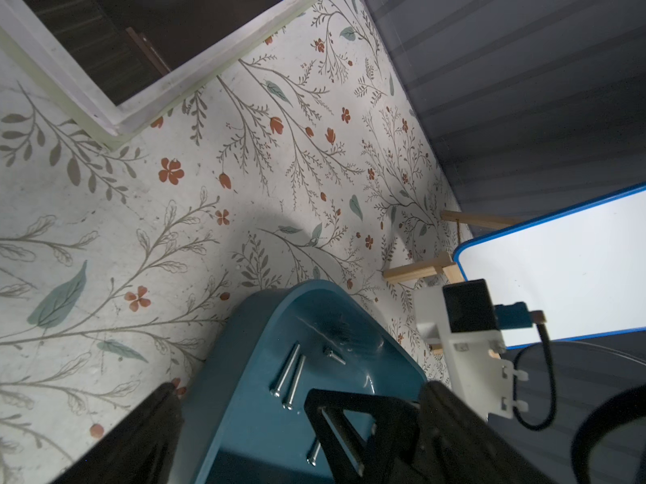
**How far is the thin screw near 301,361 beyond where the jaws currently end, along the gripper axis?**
11.0 cm

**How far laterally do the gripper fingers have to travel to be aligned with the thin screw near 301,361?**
right by 0.5 cm

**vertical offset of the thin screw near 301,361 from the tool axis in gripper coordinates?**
down by 11.3 cm

